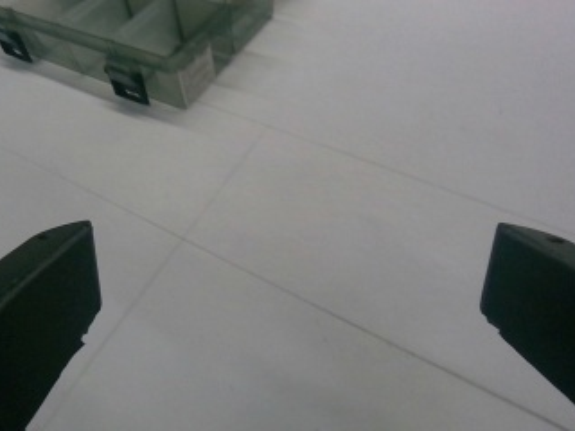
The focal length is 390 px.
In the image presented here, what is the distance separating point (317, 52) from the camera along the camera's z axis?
0.29 m

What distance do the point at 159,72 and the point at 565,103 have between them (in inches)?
9.98

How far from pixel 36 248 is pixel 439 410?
0.16 m

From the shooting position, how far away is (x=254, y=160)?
233mm

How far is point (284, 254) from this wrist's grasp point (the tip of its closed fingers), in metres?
0.09

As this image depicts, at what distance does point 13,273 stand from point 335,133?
20.7 centimetres

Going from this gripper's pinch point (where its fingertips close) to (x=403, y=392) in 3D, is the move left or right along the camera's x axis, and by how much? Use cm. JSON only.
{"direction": "right", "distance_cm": 4.9}

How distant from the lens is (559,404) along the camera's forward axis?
16.6cm

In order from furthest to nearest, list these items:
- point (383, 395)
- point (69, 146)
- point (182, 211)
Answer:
point (69, 146) → point (182, 211) → point (383, 395)

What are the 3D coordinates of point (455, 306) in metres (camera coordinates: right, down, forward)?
(0.077, 0.042, 0.187)

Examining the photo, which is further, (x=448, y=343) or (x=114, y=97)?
(x=114, y=97)

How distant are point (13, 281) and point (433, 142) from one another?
23.1 cm

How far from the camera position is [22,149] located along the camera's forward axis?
0.780ft

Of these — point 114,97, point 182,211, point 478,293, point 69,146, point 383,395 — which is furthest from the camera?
point 114,97

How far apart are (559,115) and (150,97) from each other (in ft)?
0.86

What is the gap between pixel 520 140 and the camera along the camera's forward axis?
0.24 metres

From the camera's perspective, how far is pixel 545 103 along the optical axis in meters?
0.26

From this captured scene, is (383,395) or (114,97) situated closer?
(383,395)

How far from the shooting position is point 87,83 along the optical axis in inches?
10.74

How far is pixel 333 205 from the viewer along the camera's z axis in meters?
0.22

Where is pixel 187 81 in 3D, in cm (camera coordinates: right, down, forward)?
(-6.3, -8.4, 23.9)

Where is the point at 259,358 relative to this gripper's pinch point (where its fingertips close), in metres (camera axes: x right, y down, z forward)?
(-0.011, 0.057, 0.059)

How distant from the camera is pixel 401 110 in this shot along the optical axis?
0.840 ft

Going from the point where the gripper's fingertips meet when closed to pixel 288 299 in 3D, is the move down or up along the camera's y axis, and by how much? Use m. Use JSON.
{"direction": "down", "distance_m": 0.033}

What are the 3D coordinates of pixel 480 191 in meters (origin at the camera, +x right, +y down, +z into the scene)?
(0.105, -0.013, 0.223)

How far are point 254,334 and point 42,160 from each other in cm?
17.4
